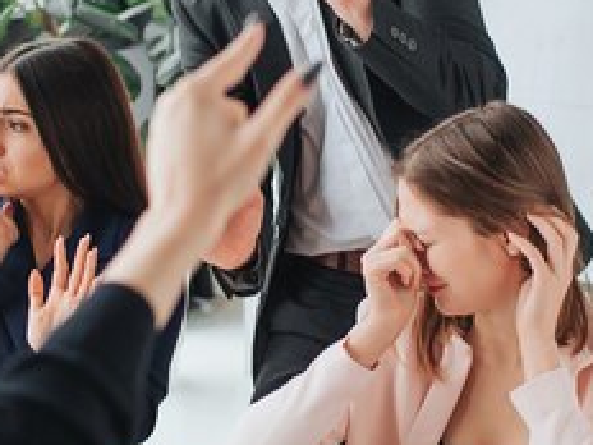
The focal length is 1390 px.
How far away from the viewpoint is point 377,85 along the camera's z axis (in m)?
2.29

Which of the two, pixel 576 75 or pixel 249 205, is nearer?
pixel 249 205

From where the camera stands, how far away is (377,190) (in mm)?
2332

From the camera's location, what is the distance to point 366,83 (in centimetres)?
227

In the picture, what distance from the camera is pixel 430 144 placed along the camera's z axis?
192 centimetres

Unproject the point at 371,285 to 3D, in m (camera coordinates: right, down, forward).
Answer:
(0.10, 0.08, 1.84)

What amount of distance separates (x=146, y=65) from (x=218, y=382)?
39.9 inches

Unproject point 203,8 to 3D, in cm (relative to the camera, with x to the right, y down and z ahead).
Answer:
(-16, -38, 242)

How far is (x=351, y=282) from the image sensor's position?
7.76 ft

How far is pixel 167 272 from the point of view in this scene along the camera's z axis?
0.70m

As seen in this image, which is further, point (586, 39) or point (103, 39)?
point (103, 39)

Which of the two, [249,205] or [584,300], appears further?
[249,205]

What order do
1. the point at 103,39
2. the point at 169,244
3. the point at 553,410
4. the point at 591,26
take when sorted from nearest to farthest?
the point at 169,244 → the point at 553,410 → the point at 591,26 → the point at 103,39

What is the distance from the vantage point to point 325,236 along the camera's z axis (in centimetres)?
238

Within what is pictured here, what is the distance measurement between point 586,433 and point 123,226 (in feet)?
2.95

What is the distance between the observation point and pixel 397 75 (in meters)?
2.11

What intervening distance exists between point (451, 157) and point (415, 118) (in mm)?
445

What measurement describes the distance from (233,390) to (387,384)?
208cm

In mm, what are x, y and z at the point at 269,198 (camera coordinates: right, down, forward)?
(-51, -47, 2650)

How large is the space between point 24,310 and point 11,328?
4 centimetres

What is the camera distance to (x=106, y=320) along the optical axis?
0.71 meters

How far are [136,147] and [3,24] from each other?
4.02ft

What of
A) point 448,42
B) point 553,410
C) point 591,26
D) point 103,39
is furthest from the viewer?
point 103,39
